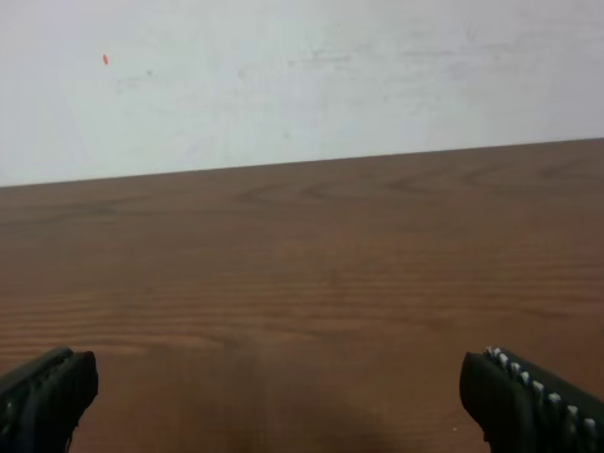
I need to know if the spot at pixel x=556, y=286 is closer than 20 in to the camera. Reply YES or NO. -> YES
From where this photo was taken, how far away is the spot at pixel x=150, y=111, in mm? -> Somewhere near 555 mm.
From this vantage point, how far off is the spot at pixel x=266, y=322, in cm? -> About 33.5 cm from the camera.
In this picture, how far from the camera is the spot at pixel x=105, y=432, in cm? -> The camera is 25.6 cm from the spot at pixel x=105, y=432.
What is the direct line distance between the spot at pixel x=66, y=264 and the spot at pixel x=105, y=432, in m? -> My estimate is 0.221 m.
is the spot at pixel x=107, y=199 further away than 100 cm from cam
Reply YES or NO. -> NO
